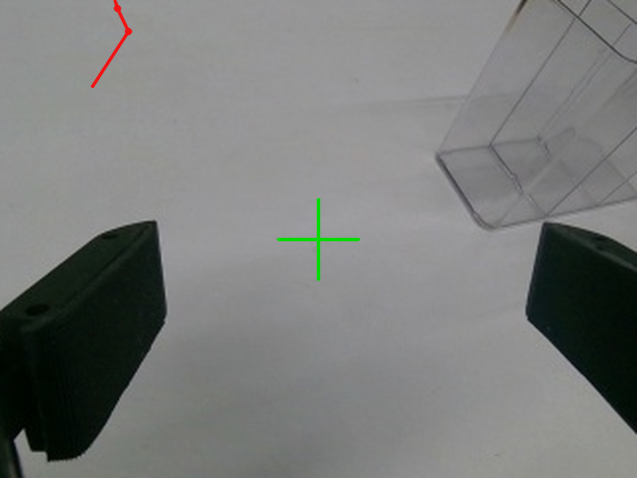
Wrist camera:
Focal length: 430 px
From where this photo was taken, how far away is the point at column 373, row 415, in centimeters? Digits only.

16.4

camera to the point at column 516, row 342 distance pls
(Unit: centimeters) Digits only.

19.5

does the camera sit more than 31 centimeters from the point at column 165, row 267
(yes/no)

No.

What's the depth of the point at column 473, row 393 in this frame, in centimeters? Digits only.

17.7

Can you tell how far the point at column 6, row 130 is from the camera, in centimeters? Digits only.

20.7

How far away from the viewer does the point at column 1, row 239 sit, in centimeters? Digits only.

17.5

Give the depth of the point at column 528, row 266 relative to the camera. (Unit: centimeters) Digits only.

22.2

